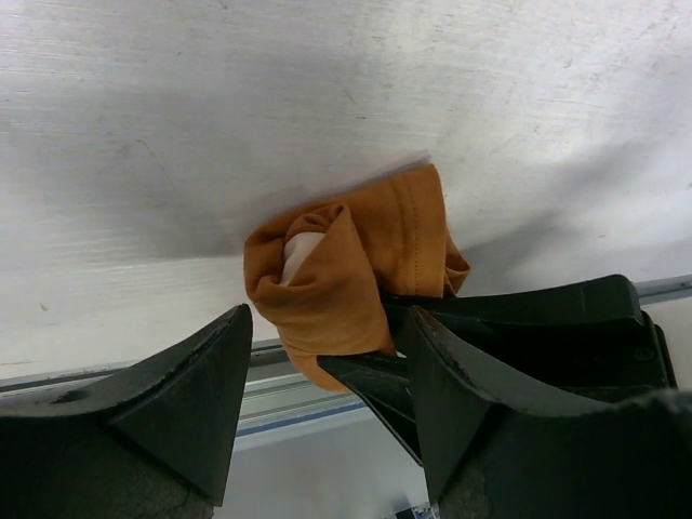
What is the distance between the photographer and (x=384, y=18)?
120 millimetres

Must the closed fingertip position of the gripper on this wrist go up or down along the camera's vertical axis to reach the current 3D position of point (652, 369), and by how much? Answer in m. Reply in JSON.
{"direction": "down", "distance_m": 0.022}

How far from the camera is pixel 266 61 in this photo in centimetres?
11.8

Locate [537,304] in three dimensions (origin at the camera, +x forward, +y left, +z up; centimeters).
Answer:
(17.6, -8.1, -1.7)

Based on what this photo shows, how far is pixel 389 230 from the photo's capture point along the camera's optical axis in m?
0.17

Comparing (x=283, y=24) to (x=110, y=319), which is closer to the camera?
(x=283, y=24)

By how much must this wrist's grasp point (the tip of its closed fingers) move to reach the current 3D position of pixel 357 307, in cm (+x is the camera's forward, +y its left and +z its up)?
(0.4, -1.0, 0.2)

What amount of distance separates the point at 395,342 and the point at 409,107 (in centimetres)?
9.9

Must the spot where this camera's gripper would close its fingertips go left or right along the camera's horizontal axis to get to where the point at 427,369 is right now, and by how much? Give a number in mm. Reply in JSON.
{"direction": "right", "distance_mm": 27}

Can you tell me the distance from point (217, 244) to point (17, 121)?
0.228ft

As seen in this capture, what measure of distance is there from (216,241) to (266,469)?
0.855 ft

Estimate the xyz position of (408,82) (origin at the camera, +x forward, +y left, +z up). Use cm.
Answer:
(13.8, -2.1, 5.9)

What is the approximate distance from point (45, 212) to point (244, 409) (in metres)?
0.17

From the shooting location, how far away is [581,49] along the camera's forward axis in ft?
0.50

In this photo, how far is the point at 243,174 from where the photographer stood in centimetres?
14.1

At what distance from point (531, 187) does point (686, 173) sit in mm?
113

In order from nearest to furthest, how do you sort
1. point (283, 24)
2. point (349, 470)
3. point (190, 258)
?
point (283, 24), point (190, 258), point (349, 470)

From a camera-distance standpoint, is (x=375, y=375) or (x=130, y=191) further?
(x=375, y=375)

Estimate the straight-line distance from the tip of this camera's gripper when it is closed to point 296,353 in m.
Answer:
0.04

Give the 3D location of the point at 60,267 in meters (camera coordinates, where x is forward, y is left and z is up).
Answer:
(0.142, 0.096, -0.001)

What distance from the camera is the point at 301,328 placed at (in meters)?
0.15

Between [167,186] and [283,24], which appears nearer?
[283,24]

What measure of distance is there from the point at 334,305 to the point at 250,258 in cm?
3.5

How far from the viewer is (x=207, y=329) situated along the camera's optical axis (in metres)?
0.12

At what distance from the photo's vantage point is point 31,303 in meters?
0.15

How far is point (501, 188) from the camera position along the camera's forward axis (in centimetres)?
19.2

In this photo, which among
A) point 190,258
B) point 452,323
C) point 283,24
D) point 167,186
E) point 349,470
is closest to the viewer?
point 283,24
